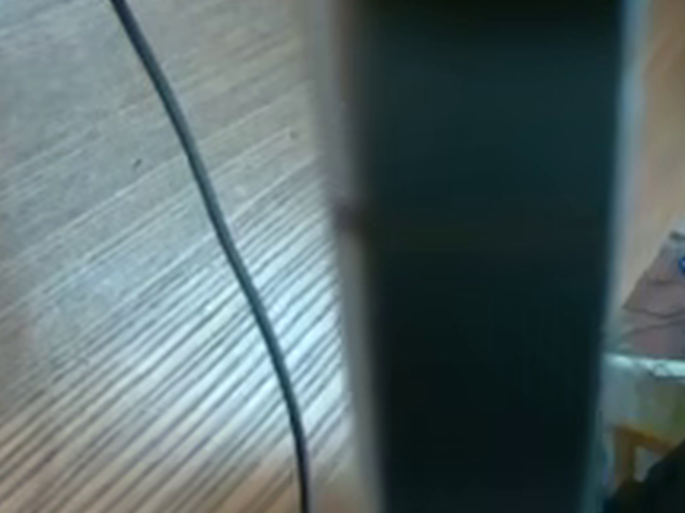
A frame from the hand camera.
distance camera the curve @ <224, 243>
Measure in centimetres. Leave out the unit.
41.2

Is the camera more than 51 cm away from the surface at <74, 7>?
no

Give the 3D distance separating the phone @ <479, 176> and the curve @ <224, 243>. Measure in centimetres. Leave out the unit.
37.5

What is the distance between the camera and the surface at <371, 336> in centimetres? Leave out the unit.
4.4

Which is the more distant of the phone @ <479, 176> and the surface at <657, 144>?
surface at <657, 144>

